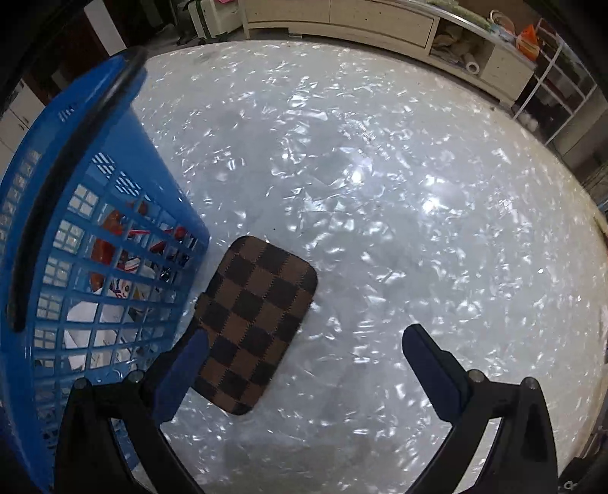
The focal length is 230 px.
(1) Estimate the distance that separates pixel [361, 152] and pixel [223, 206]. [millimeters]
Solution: roughly 121 millimeters
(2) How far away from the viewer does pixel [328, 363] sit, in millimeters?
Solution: roughly 139 millimeters
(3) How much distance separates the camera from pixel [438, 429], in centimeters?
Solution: roughly 11.8 centimeters
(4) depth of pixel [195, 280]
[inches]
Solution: roughly 6.2 inches
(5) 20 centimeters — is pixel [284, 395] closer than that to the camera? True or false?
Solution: true
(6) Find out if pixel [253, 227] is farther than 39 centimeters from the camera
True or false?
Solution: false
